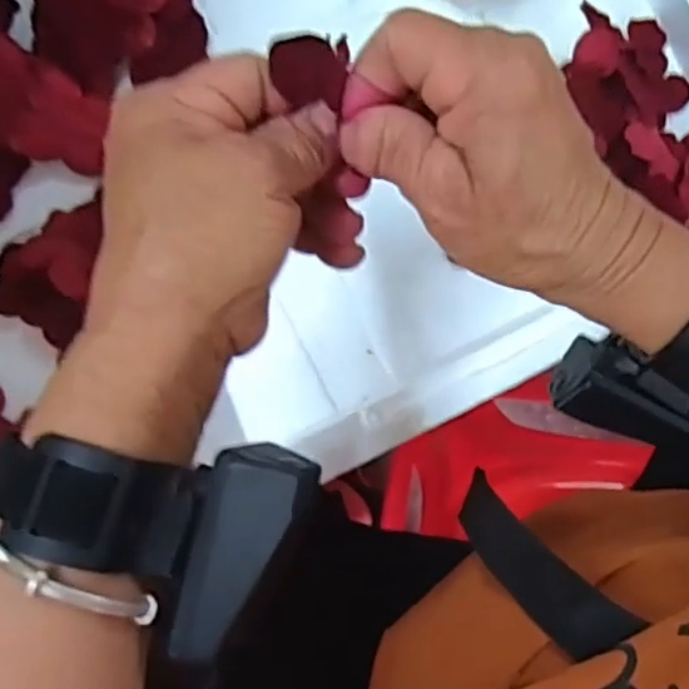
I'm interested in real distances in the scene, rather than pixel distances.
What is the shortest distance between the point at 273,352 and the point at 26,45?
22.0 cm

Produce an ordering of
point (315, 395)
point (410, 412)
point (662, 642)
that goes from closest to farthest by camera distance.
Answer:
1. point (662, 642)
2. point (410, 412)
3. point (315, 395)

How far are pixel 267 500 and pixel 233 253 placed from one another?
0.078m

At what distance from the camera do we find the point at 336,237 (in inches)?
11.81

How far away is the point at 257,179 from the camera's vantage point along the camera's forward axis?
9.71 inches

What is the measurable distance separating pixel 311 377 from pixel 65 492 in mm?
246

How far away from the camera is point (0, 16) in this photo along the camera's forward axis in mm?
461

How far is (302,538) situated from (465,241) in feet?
1.035

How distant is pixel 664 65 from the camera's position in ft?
1.501

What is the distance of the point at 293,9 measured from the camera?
0.474 metres

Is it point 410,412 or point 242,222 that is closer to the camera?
point 242,222

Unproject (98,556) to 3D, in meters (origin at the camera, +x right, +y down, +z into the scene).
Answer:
(-0.071, 0.064, 0.235)

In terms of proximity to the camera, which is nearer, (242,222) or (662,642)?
(662,642)

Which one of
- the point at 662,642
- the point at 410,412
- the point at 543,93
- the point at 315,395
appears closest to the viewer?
the point at 662,642

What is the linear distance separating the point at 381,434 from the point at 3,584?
0.218 m

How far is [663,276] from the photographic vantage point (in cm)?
23.9

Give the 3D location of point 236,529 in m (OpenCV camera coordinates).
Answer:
(-0.032, 0.058, 0.241)

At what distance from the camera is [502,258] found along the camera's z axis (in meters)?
0.242

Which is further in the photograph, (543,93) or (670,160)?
(670,160)

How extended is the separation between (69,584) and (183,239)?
10.7cm

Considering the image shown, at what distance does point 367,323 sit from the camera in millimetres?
468

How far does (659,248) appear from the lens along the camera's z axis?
242mm

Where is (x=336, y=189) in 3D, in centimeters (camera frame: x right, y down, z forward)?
(-0.1, -5.9, 29.3)
